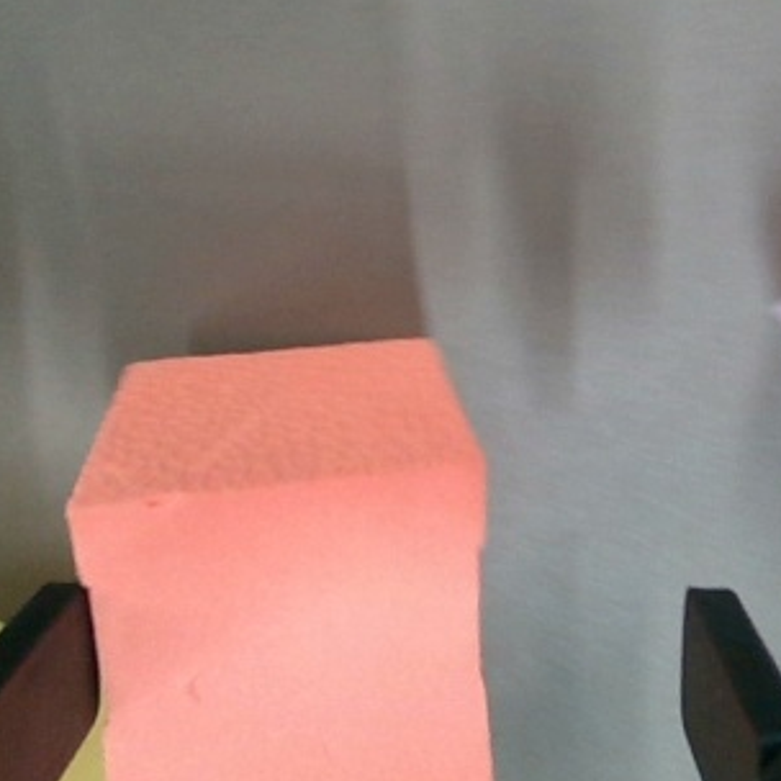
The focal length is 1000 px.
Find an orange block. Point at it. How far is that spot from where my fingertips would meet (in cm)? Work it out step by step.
Where the fingertips would meet: at (390, 644), depth ≈ 16.4 cm
Orange block: at (276, 512), depth ≈ 13.8 cm
Forward = object depth − fingertip depth = 13.8 − 16.4 = -2.6 cm
Right of the fingertips ≈ -1.4 cm
Down from the fingertips ≈ -2.8 cm
Distance = √(forward² + right² + down²) = √((-2.6)² + (-1.4)² + (-2.8)²) = 4.1 cm
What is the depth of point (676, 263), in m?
0.20
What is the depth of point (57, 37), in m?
0.18
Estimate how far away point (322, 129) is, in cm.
18.8
